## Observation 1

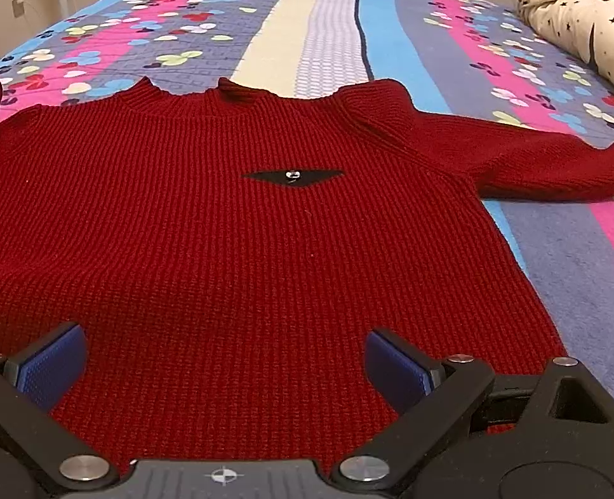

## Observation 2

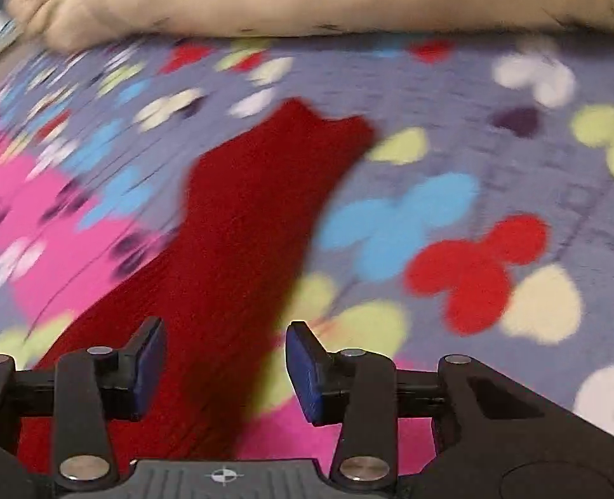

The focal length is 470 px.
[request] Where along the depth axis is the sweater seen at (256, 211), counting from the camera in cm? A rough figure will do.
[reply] around 25 cm
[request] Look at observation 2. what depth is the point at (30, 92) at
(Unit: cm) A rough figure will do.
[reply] around 78 cm
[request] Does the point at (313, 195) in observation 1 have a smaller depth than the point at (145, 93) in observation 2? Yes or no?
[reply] yes
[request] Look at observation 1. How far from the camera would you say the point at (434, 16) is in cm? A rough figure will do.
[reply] around 111 cm
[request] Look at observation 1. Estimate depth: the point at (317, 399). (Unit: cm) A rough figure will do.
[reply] around 25 cm
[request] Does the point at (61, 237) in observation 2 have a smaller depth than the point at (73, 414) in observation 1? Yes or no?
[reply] no
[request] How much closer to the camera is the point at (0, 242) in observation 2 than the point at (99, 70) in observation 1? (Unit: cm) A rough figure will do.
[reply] 24 cm
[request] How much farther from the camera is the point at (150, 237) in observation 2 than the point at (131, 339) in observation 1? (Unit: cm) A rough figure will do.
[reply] 5 cm
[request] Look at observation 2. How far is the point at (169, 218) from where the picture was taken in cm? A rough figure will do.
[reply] around 31 cm
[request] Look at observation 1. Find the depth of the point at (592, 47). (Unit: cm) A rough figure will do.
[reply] around 86 cm
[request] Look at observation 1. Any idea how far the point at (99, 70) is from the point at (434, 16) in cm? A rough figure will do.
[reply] around 87 cm
